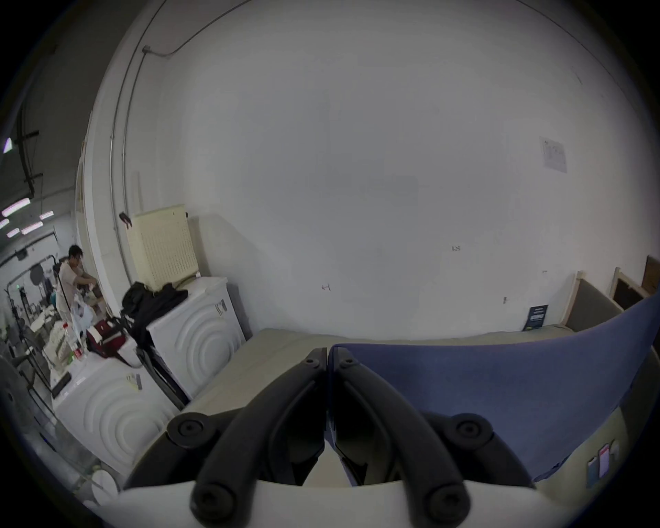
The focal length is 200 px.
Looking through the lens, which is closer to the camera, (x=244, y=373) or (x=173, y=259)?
(x=244, y=373)

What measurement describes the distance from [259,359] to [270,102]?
1311mm

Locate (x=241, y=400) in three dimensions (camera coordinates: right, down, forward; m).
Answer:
(-0.362, 0.555, 0.618)

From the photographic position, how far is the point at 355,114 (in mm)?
690

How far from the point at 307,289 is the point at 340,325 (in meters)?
0.272

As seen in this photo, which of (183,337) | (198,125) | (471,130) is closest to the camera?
(471,130)

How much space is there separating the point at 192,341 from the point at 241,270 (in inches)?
20.88

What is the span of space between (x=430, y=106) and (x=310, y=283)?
1.048 metres

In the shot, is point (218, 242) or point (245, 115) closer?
point (245, 115)

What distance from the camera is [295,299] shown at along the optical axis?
1096 mm

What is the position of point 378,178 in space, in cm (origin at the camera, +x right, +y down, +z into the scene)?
(20.5, -36.9, 77.0)

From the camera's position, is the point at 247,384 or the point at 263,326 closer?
the point at 247,384

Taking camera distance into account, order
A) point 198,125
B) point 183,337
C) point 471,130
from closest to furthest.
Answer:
1. point 471,130
2. point 183,337
3. point 198,125

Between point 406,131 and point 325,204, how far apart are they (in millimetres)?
495

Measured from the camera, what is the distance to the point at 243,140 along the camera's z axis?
0.858m

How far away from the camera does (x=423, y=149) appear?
0.673 metres

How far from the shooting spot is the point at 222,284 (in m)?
1.038

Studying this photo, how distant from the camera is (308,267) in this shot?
3.285 feet

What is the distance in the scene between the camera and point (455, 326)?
869mm

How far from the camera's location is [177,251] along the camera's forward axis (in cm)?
94.2

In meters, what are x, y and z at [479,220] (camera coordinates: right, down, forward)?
(0.664, -0.197, 0.696)

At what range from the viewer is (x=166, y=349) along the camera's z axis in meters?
0.618

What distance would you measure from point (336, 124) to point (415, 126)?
0.348m
